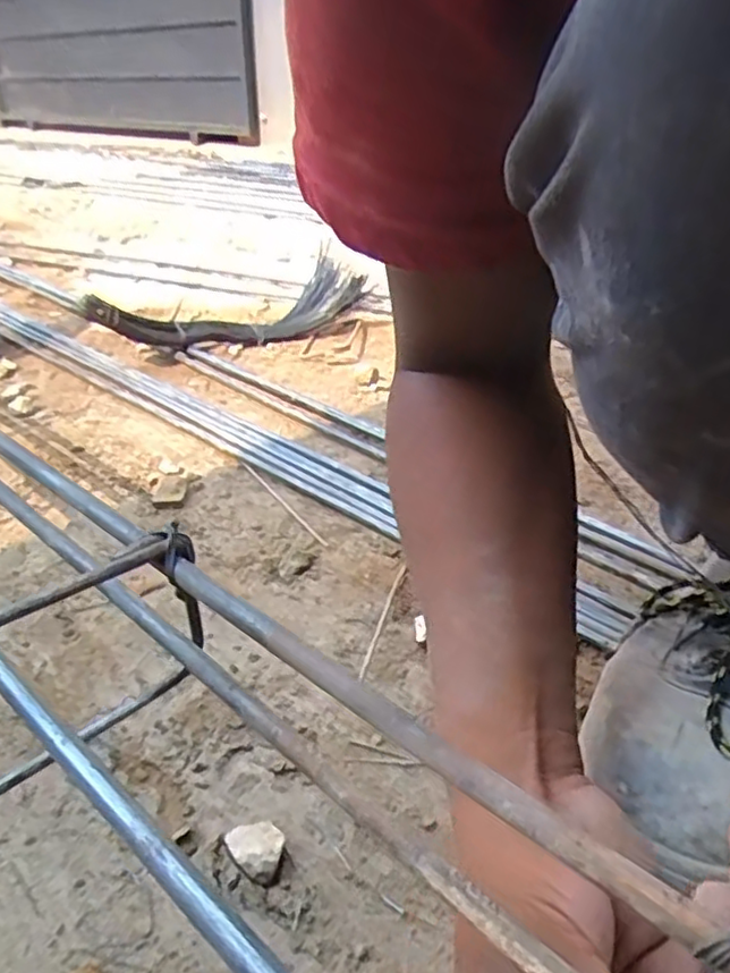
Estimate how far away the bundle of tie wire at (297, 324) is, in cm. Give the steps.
Edge pixels: (98, 324), (363, 275)
Physical span ~ 35.8 cm
Span in the image = sqrt((363 - 98)**2 + (324 - 275)**2) = 269 px
Focal length ~ 740 px
Depth = focal length * physical span / span in the image = 740 * 35.8 / 269 = 98.5 cm
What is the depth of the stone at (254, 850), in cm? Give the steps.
Edge pixels: (263, 821), (263, 886)
Physical span ~ 3.0 cm
Span in the image = 886 - 821 = 65 px
Depth = focal length * physical span / span in the image = 740 * 3.0 / 65 = 34.2 cm
